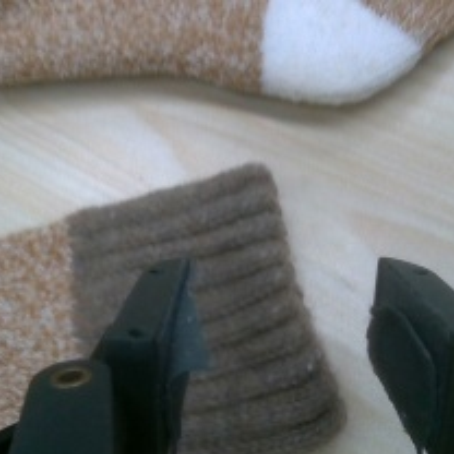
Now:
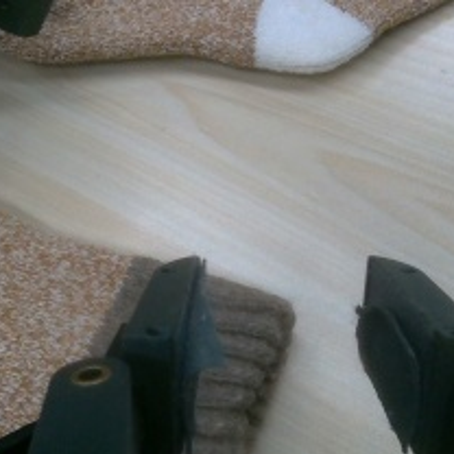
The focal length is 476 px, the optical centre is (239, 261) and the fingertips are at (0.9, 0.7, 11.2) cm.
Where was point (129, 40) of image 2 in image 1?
[90, 55]
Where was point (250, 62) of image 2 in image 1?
[255, 88]
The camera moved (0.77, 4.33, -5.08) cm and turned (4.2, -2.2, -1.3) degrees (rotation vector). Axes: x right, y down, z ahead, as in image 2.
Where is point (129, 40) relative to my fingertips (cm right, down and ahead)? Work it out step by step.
Same point in image 1: (90, 55)
Lens distortion: small
With the camera's turn undone = (90, 55) rotated by (-4.2, 2.2, 1.3) degrees = (118, 94)
Shift in y = 94 − 40 = 54 px
Pixels from centre = 94 − 261 = -167 px
Depth = (focal length × move down − pixels from centre × move ahead) / shift = (476 × 4.33 − (-167) × (-5.08)) / 54 = (2061.08 − 848.36) / 54 = 1212.72 / 54 = 22.5 cm
Right of the camera = (x − centre x) × depth / focal length = (129 − 239) × 22.5 / 476 = -5.2 cm
Down from the camera = (y − centre y) × depth / focal length = (40 − 261) × 22.5 / 476 = -10.4 cm
From the fingertips = (right, down, depth) − fingertips = (-5.2, -10.4, 22.5) − (0.9, 0.7, 11.2) = (-6.1, -11.1, 11.3) cm
Is that point where the fingertips would close? no
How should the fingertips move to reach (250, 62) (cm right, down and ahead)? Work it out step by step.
Same point in image 1: (255, 88)
Lens distortion: small
With the camera's turn undone = (255, 88) rotated by (-4.2, 2.2, 1.3) degrees = (276, 127)
Shift in y = 127 − 62 = 65 px
Pixels from centre = 127 − 261 = -134 px
Depth = (focal length × move down − pixels from centre × move ahead) / shift = (476 × 4.33 − (-134) × (-5.08)) / 65 = (2061.08 − 680.72) / 65 = 1380.36 / 65 = 21.2 cm
Right of the camera = (x − centre x) × depth / focal length = (250 − 239) × 21.2 / 476 = 0.5 cm
Down from the camera = (y − centre y) × depth / focal length = (62 − 261) × 21.2 / 476 = -8.9 cm
From the fingertips = (right, down, depth) − fingertips = (0.5, -8.9, 21.2) − (0.9, 0.7, 11.2) = (-0.4, -9.6, 10.0) cm
Is that point where the fingertips would close? no
